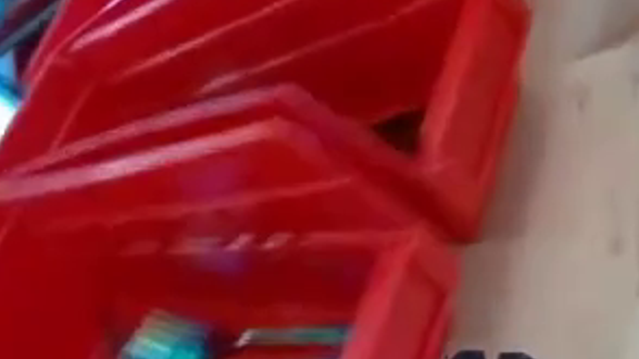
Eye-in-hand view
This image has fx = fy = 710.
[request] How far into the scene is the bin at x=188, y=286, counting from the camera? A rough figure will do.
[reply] 36 cm
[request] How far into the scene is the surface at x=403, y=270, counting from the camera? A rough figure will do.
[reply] 22 cm
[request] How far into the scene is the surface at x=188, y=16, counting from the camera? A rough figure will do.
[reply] 36 cm
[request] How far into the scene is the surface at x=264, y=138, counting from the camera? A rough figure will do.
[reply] 22 cm
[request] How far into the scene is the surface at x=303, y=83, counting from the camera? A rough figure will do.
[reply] 36 cm
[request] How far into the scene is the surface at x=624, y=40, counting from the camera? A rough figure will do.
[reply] 29 cm
